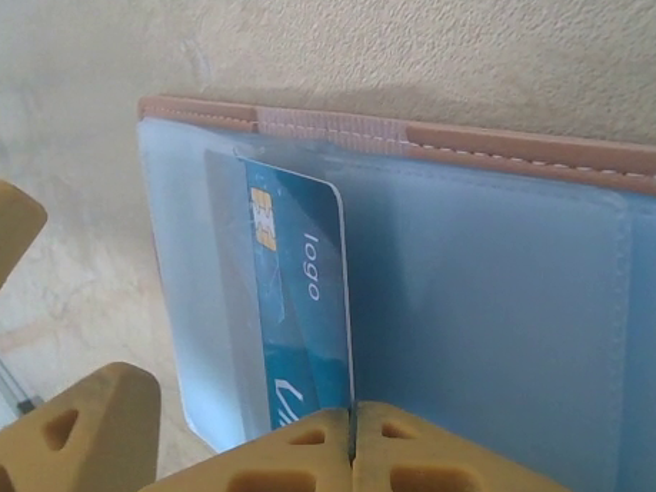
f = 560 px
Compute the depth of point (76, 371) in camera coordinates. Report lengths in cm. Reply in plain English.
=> The estimated depth of point (76, 371) from the camera is 33.6 cm.
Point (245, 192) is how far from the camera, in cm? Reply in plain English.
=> Relative to the camera, point (245, 192) sits at a depth of 11.0 cm.
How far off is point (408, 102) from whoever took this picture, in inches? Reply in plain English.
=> Point (408, 102) lies at roughly 3.6 in from the camera.
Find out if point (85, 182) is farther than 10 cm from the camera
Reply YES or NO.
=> YES
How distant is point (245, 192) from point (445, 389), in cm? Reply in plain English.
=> As the crow flies, point (445, 389) to point (245, 192) is 5.2 cm.
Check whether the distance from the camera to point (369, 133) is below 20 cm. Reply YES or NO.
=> YES
